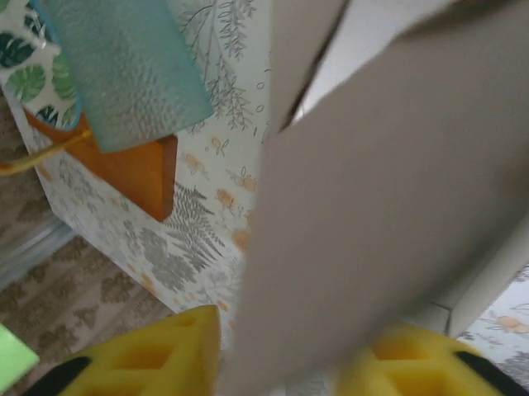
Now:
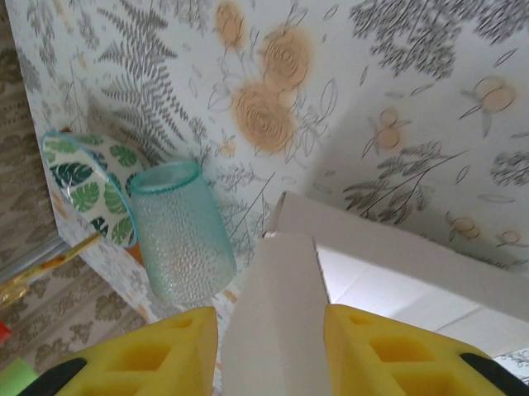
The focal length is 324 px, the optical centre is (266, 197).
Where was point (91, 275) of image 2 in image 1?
[94, 257]
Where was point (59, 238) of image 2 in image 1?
[55, 218]
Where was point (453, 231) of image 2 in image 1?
out of view
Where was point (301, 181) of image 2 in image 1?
out of view
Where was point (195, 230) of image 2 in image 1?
[135, 22]
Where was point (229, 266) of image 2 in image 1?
[199, 97]
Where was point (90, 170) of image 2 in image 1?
[29, 47]
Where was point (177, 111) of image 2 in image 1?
out of view
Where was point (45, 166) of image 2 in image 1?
[12, 109]
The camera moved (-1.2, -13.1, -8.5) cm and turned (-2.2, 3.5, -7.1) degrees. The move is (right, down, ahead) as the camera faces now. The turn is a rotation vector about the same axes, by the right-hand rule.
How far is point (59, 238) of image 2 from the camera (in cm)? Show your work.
Match in image 1: (55, 218)
Lens distortion: small
With the camera's turn undone = (55, 218) rotated by (2.2, -3.5, 7.1) degrees = (25, 178)
Disparity in y = 178 - 238 = -60 px
Pixels from centre = 178 - 197 = -19 px
Depth = (focal length * move down - pixels from centre * move ahead) / disparity = (324 * (-13.1) - (-19) * (-8.5)) / (-60) = (-4244.4 - 161.5) / (-60) = -4405.9 / (-60) = 73.4 cm
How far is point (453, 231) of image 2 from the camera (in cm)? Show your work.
Match in image 1: out of view, so can't triangulate
Depth ≈ 17.2 cm
